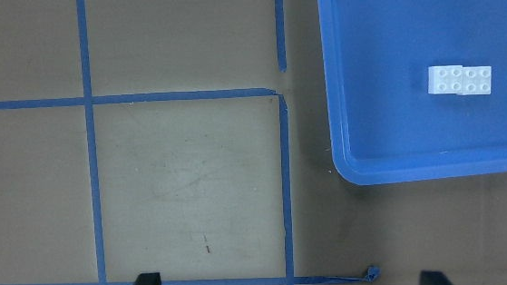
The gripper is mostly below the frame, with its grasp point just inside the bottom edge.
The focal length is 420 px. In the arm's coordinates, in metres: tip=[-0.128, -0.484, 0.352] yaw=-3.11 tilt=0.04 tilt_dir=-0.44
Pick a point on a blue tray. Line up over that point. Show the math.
Blue tray: pixel (415, 5)
Going straight down, the gripper lands at: (281, 146)
Offset right in the picture: about 0.159 m
Offset up in the picture: about 0.168 m
Picture right, in the arm's axes = (cos(yaw), sin(yaw)) = (cos(-3.11), sin(-3.11)) = (-1.000, -0.032)
Picture up, in the arm's axes = (-sin(yaw), cos(yaw)) = (0.032, -1.000)
Move = offset right * picture right + offset up * picture up = 0.159 * (-1.000, -0.032) + 0.168 * (0.032, -1.000) = (-0.154, -0.173) m
Goal = tip + move = (-0.128, -0.484) + (-0.154, -0.173) = (-0.282, -0.657) m
Distance to move = sqrt((-0.154)^2 + (-0.173)^2) = 0.232 m
Lined up already (within 0.02 m)? 0.232 >= 0.02, so no
